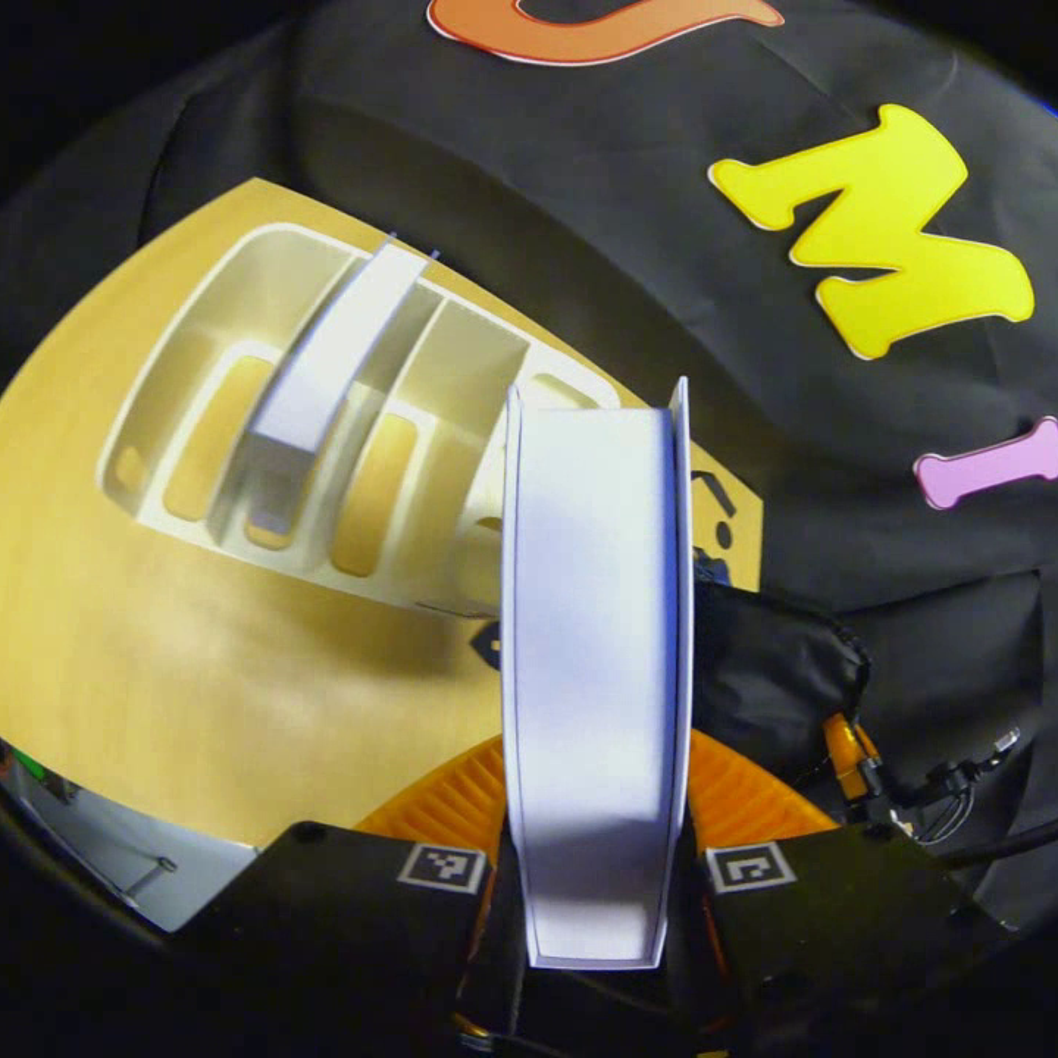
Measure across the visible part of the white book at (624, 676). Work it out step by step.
Actual size ≈ 4.4 cm
Edge pixels: (503, 676), (691, 676)
Apparent size = 691 − 503 = 188 px
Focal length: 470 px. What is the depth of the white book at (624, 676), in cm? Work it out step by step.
Depth = focal length × actual size ÷ apparent size = 470 × 4.4 ÷ 188 = 11.0 cm
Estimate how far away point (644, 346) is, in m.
0.563
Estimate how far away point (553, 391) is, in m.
0.356
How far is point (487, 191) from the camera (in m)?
0.348
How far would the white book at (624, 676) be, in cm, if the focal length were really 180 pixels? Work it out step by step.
Depth = focal length × actual size ÷ apparent size = 180 × 4.4 ÷ 188 = 4.2 cm
